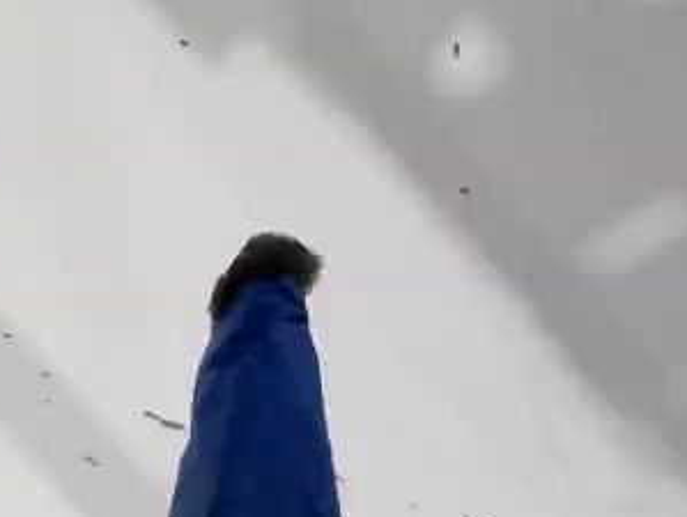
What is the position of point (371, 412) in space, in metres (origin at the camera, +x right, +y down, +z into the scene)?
(0.006, 0.035, 0.255)

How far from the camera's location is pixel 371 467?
0.862ft

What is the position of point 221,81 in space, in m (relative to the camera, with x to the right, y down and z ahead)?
(-0.024, -0.035, 0.225)

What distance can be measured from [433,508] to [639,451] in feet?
0.17

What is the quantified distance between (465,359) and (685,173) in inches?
2.33

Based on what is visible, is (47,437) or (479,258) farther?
(47,437)

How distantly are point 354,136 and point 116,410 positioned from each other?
0.10 meters

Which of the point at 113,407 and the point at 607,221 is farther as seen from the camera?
the point at 113,407

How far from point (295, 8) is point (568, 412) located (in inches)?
3.88

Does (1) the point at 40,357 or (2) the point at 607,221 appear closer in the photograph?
(2) the point at 607,221

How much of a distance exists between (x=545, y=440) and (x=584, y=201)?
0.188 feet

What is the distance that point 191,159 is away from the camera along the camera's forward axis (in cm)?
23.6

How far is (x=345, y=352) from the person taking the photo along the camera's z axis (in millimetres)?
248

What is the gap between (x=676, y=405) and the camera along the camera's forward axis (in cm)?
22.8

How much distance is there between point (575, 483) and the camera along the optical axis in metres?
0.25

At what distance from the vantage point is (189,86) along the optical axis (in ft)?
0.75

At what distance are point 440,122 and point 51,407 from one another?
13.4cm

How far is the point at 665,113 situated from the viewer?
7.91 inches

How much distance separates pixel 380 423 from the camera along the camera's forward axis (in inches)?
10.06

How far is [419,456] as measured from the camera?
0.841ft

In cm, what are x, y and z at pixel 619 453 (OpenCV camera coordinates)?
(5.6, 4.1, 23.9)
